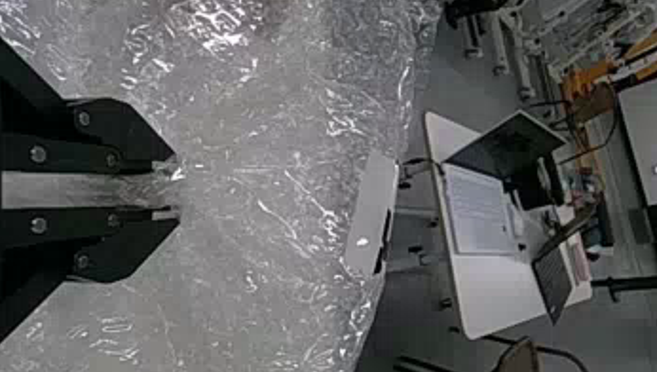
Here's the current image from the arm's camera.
Operator: The surface at x=460, y=27 and the surface at x=433, y=300: distance?
Options: 4.30 meters | 2.33 meters | 1.27 meters
Robot: 2.33 meters
Operator: how far away is the surface at x=488, y=99 from the camera in this shot
Options: 3.40 meters | 14.56 meters | 8.97 meters | 5.52 meters
Robot: 3.40 meters
Operator: Estimate, in the real 3D scene, the distance from the surface at x=488, y=99 to the surface at x=401, y=357.
Options: 0.51 meters | 1.11 meters | 2.40 meters
Robot: 2.40 meters
